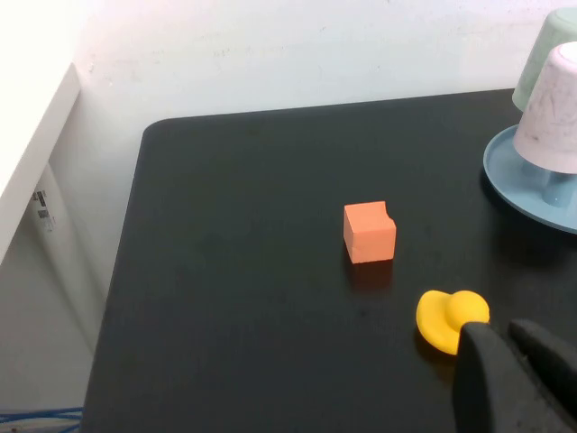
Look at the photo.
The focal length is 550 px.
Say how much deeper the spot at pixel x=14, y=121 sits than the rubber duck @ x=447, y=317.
17.4 centimetres.
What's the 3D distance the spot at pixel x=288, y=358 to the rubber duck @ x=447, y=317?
12.1 centimetres.
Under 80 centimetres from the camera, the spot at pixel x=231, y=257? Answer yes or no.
Yes.
